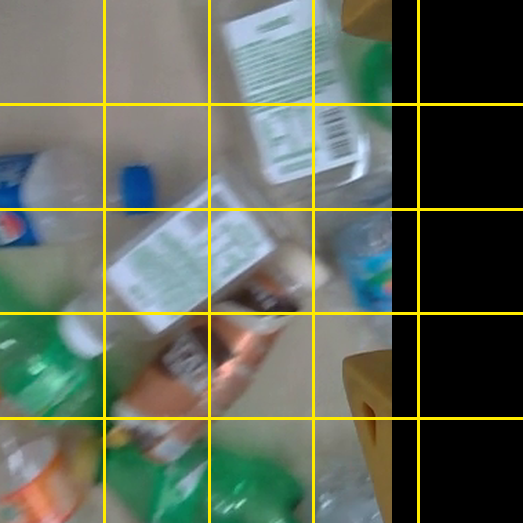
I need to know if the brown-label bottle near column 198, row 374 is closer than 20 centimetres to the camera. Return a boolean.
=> False
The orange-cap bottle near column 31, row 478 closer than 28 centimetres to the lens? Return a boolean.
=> False
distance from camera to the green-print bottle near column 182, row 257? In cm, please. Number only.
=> 33.0
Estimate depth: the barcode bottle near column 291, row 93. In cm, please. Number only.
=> 29.0
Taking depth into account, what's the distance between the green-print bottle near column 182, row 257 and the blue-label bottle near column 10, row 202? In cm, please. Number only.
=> 10.7
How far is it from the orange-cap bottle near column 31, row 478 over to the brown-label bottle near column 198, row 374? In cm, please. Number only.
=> 14.8
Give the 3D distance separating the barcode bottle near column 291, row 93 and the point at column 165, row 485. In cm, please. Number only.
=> 26.5
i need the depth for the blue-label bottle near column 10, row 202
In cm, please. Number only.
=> 31.0
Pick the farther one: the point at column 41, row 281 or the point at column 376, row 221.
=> point at column 41, row 281
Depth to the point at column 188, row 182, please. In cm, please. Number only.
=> 35.4
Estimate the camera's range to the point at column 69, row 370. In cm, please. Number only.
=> 36.0
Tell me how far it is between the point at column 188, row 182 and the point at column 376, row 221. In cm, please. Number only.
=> 11.8
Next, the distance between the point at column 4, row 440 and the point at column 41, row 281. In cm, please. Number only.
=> 14.4
